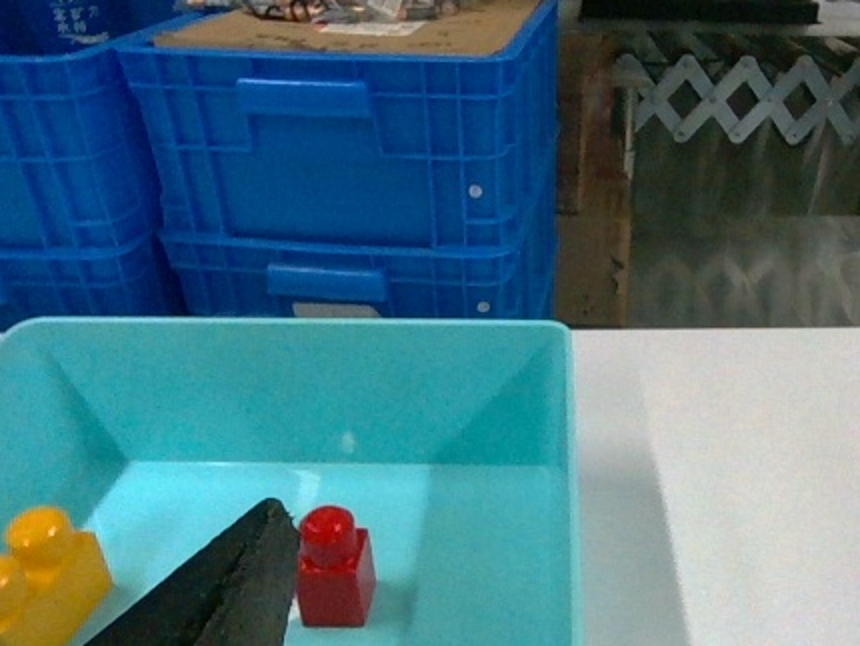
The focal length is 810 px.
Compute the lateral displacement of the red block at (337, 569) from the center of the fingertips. 11.0 centimetres left.
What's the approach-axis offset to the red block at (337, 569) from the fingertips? 18.9 centimetres.
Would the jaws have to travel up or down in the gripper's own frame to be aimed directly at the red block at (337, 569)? Down.
